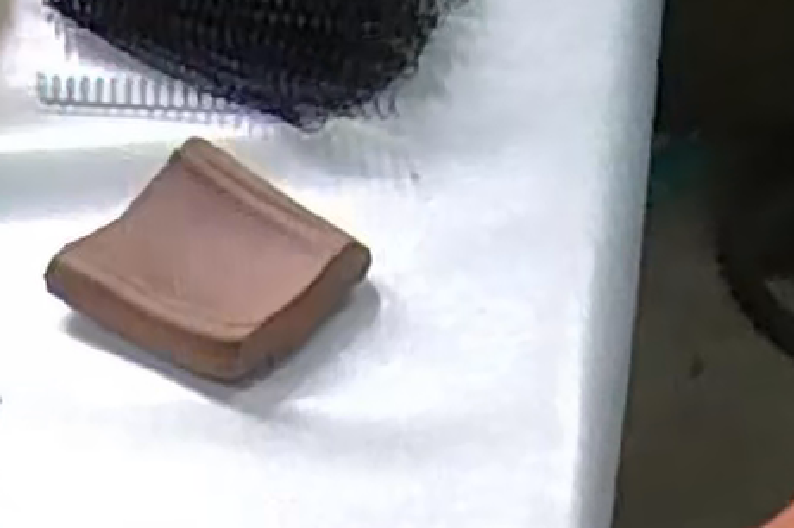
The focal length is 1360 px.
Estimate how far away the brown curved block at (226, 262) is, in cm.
49.6
